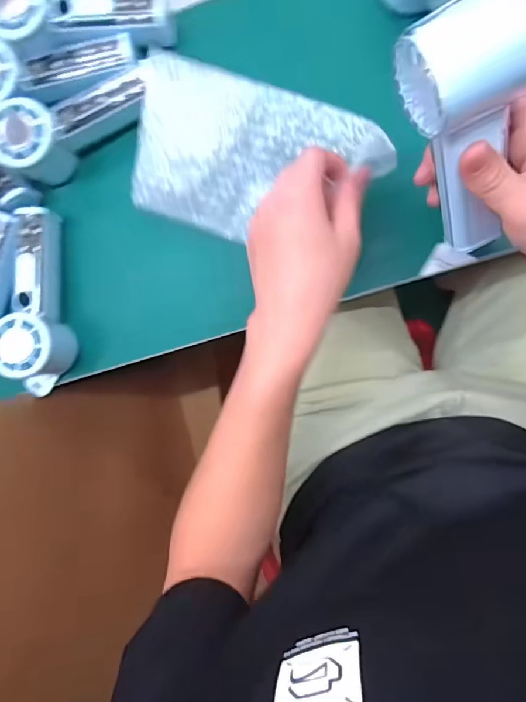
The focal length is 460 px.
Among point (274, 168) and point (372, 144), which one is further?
point (274, 168)

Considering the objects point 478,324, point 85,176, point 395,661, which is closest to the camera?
point 395,661

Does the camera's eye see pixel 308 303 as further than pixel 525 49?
Yes

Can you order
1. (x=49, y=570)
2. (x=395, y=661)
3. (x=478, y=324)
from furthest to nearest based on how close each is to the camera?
(x=478, y=324) > (x=49, y=570) > (x=395, y=661)

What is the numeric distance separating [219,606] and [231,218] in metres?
0.305

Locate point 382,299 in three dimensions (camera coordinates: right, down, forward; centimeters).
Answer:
(13.8, -5.9, 53.0)

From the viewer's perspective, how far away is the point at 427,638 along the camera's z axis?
219mm

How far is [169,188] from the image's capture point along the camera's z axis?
0.393 metres

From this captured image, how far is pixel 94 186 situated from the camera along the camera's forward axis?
17.65 inches

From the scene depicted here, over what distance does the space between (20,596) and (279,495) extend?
0.209 metres

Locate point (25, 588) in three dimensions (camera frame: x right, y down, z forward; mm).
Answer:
(-181, 181, 346)

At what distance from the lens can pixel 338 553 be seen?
31.5 centimetres

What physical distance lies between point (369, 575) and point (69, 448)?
0.945 ft

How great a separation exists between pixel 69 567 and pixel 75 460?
92mm

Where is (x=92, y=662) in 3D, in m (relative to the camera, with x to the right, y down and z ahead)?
(-0.143, 0.260, 0.379)

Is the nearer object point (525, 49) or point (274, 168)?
point (525, 49)

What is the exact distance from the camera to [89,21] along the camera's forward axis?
15.72 inches

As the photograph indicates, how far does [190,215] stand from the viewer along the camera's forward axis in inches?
15.88

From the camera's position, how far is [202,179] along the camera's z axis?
0.388m

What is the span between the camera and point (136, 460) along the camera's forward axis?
19.60 inches

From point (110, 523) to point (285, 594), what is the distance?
218 mm

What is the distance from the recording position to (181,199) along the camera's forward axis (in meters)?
0.396

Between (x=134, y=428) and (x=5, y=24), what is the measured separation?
39.0 centimetres
